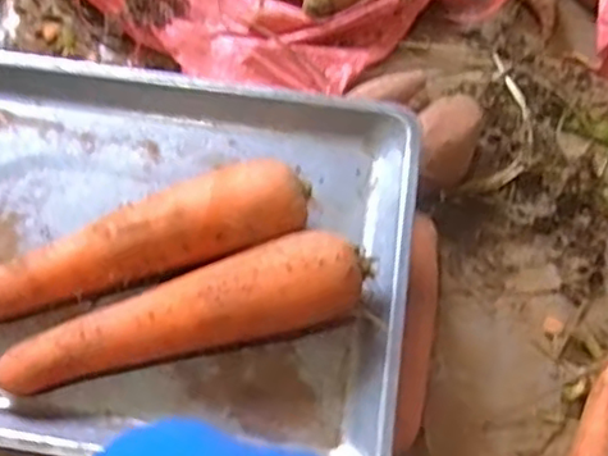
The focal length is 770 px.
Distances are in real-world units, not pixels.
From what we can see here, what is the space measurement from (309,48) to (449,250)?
0.624ft

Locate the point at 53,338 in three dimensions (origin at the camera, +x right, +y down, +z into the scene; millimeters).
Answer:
(-137, 60, 411)

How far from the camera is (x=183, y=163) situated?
49.0 cm

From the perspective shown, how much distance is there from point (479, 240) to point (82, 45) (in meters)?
0.349

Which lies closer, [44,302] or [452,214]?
[44,302]

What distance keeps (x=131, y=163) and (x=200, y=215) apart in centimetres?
8.8

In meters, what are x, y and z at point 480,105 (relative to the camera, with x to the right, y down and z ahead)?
(0.132, -0.091, 0.595)

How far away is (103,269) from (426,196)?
23.5 centimetres

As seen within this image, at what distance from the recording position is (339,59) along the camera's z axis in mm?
612

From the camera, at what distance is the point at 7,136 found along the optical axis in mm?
494

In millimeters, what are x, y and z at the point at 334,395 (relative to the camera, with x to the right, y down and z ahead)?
(17, 95, 435)

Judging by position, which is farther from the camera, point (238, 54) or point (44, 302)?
point (238, 54)

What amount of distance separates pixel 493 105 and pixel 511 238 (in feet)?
0.336

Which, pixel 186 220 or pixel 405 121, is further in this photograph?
pixel 405 121

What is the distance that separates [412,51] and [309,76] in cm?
9.3

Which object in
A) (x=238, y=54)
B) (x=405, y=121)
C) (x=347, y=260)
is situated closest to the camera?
(x=347, y=260)

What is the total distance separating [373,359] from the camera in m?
0.437

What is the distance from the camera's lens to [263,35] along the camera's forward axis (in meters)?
0.618

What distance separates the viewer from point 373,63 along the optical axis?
24.27 inches

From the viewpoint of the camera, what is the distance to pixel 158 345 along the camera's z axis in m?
0.415

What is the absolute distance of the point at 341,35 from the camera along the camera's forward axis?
614 mm

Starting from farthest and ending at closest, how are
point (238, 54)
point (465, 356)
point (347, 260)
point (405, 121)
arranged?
1. point (238, 54)
2. point (465, 356)
3. point (405, 121)
4. point (347, 260)

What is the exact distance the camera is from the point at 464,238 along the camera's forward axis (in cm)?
57.0
